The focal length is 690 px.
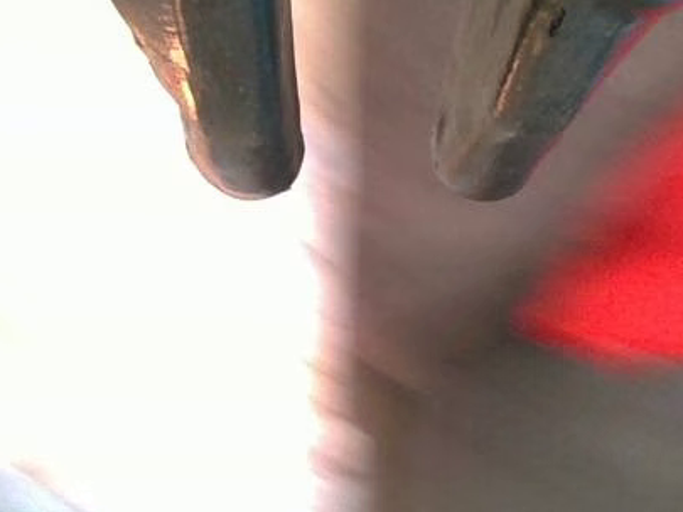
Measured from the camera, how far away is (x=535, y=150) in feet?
0.272

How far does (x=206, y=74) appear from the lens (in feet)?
0.209

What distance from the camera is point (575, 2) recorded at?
2.28 inches

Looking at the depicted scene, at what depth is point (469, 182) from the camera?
3.81 inches

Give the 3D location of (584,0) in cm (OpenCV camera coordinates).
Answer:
(2.1, -2.2, 5.7)

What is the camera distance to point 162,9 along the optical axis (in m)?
0.059

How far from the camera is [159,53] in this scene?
0.064 meters

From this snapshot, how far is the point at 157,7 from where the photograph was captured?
59 millimetres

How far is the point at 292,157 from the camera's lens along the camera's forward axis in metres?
0.087

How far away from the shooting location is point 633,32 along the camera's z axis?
6.0 centimetres
